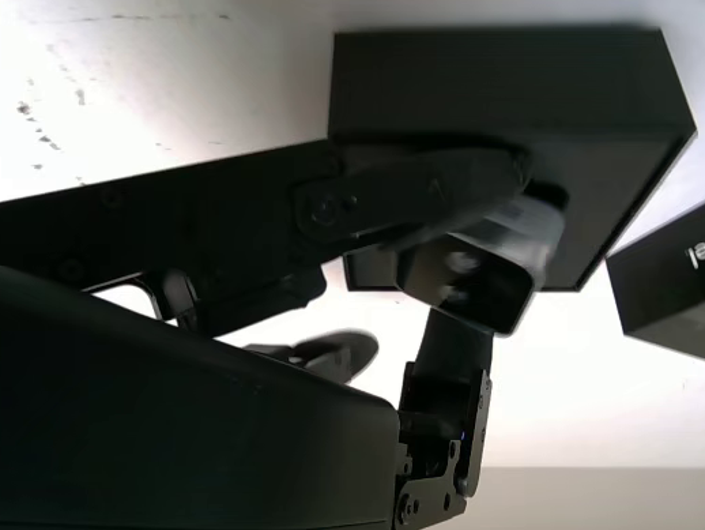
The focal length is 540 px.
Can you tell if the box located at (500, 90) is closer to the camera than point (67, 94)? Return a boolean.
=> true
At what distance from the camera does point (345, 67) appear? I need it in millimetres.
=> 134
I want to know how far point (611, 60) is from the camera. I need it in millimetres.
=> 133
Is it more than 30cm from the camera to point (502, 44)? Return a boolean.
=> false
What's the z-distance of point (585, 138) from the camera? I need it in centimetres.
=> 12.4
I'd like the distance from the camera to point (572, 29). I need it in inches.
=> 5.5
